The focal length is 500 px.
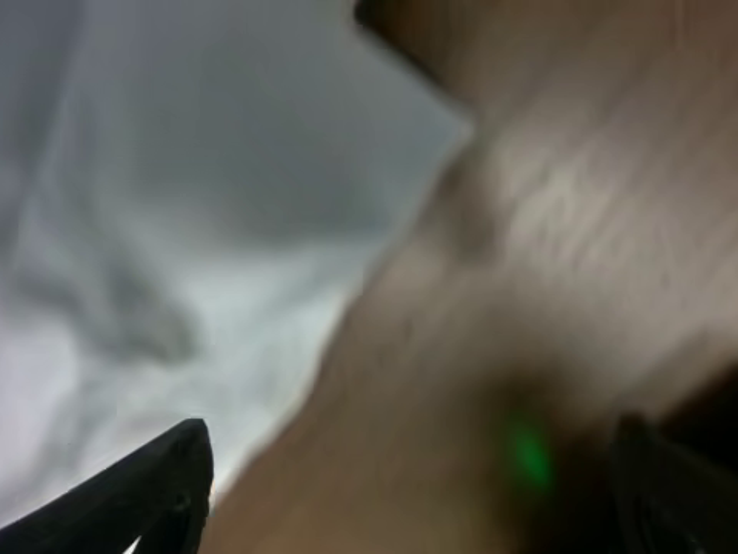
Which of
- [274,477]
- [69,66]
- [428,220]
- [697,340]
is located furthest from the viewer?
[274,477]

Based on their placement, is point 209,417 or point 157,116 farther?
point 209,417

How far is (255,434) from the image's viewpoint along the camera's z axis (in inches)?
5.70

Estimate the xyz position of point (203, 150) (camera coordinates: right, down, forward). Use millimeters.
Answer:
(-32, -25, 99)

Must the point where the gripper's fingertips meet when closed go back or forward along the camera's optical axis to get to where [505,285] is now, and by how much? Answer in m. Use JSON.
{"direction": "forward", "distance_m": 0.027}

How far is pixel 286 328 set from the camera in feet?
0.410

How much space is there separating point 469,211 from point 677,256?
5.7cm

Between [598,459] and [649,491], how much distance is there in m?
0.094

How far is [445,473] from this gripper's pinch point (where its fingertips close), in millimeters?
75

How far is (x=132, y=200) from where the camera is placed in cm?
10.4

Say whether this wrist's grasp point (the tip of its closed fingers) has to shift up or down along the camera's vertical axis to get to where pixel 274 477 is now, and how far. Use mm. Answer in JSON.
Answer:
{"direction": "down", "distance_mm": 28}

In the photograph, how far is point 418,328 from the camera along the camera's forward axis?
0.419 ft

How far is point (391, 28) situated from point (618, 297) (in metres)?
0.087

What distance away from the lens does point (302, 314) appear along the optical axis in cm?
12.3

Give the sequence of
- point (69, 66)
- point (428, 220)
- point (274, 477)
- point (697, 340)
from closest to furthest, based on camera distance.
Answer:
point (69, 66) < point (428, 220) < point (697, 340) < point (274, 477)

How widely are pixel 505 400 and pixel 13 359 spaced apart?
0.417ft

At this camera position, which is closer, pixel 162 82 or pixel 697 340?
pixel 162 82

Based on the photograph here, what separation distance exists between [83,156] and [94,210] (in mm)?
11

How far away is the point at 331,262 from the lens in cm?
11.5

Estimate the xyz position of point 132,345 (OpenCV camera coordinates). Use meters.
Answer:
(-0.057, 0.016, 0.124)

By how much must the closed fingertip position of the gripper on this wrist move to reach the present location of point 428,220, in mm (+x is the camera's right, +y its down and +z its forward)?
(6, -47, 16)

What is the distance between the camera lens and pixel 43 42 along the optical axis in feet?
0.289

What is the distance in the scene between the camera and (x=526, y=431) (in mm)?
152

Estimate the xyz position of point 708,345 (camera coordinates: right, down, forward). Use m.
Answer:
(0.099, 0.020, 0.137)

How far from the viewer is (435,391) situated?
0.461ft

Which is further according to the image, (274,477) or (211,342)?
(274,477)

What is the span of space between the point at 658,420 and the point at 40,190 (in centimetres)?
17.8
